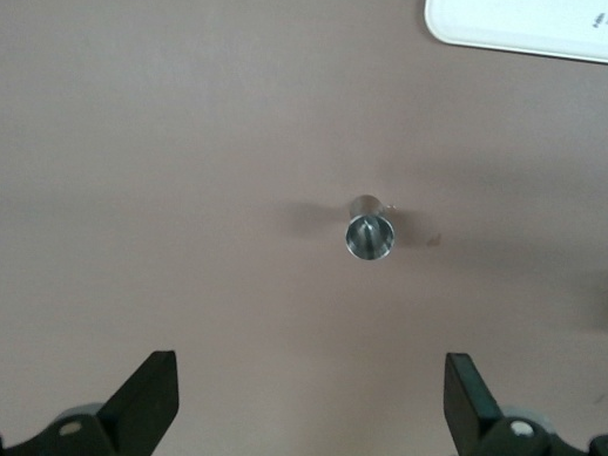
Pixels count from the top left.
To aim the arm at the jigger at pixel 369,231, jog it 0.039 m right and 0.015 m up.
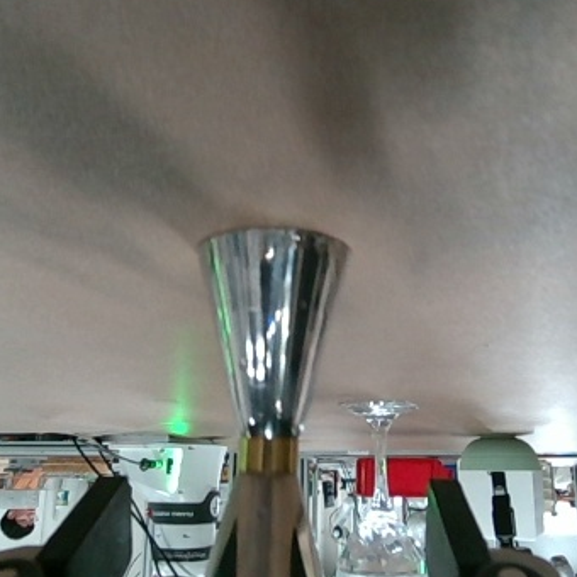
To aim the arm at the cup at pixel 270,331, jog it 0.001 m left and 0.049 m up.
